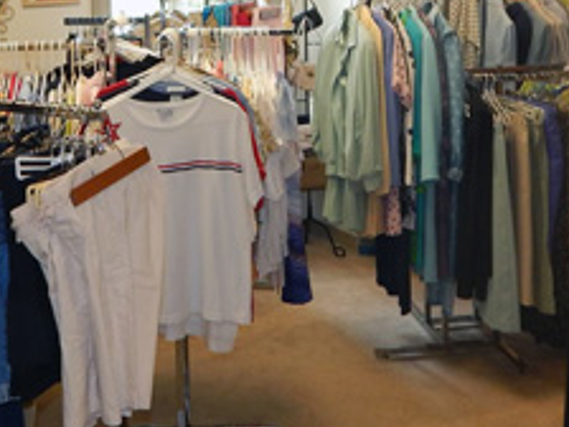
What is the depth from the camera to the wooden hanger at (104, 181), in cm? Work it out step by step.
Edges: (70, 202), (148, 150)
Real span parallel to the image plane: about 21.1 cm
Span in pixels = sqrt((148 - 70)^2 + (202 - 150)^2) = 94 px
Focal length: about 1120 px
Distance from the camera = focal length * real span / span in pixels = 1120 * 21.1 / 94 = 251.4 cm
